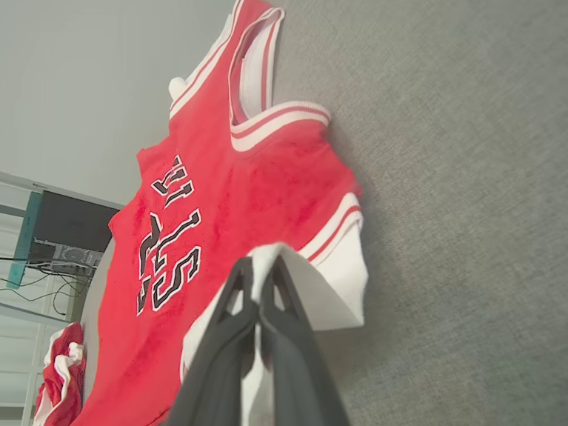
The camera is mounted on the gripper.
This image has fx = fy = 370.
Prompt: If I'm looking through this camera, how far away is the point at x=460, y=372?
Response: ~12.8 centimetres

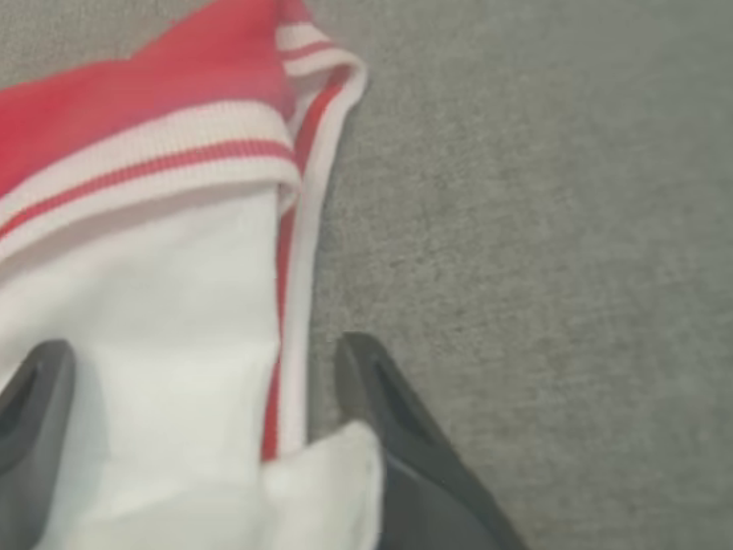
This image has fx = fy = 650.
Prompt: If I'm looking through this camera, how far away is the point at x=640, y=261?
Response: ~10.0 centimetres

